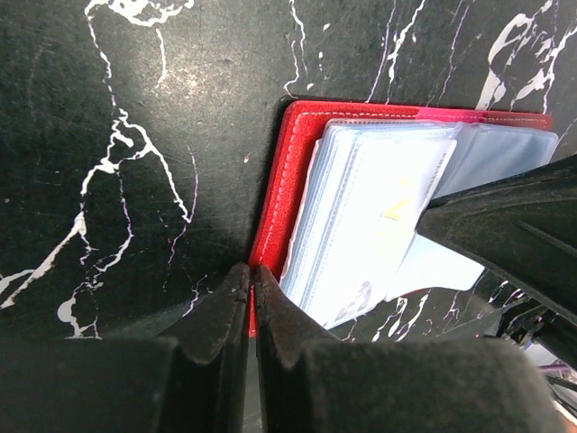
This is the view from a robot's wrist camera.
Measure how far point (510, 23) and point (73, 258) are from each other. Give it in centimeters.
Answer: 17.5
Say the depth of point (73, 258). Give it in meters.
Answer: 0.108
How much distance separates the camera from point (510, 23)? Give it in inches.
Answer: 6.0
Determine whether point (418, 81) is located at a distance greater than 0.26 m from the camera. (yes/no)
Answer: No.
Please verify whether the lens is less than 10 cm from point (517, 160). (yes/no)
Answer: No.
